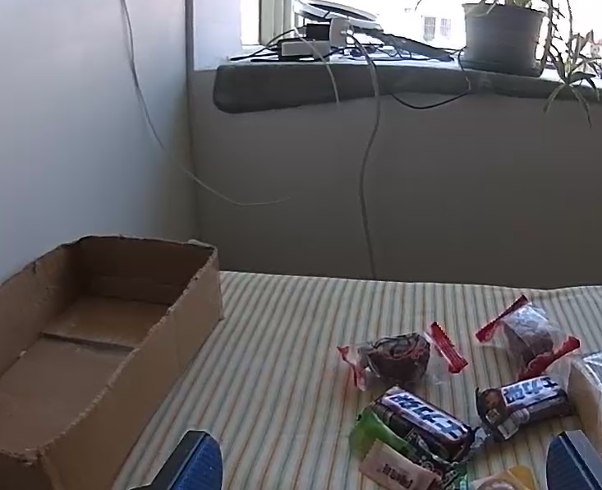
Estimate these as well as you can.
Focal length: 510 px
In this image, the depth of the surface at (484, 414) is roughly 29.2 cm.
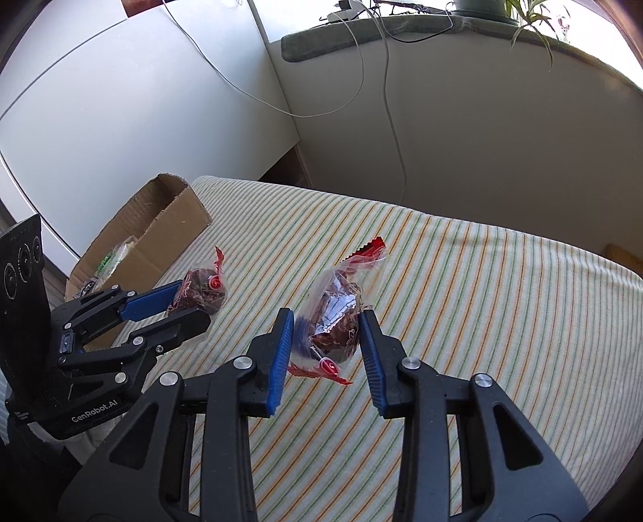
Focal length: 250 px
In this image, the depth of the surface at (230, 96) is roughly 44.5 cm.
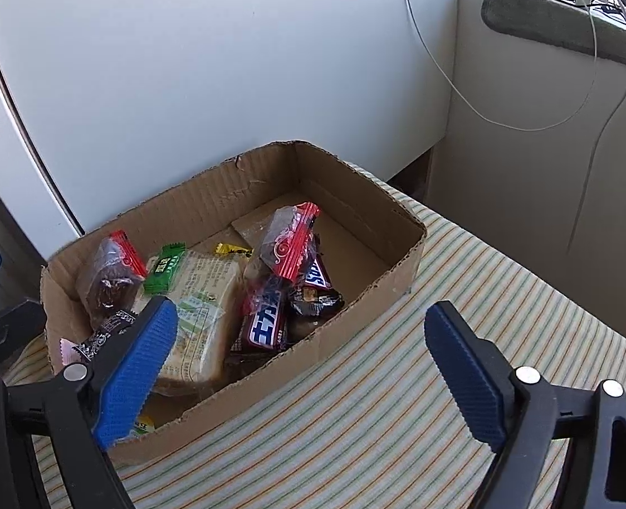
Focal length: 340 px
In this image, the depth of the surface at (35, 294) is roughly 34.5 cm.
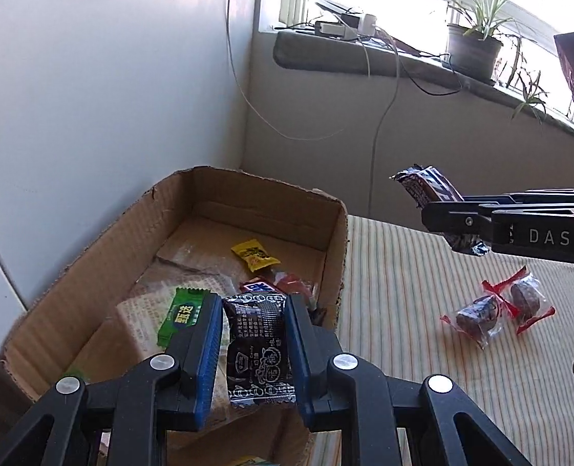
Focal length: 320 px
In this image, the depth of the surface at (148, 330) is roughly 17.7 cm.
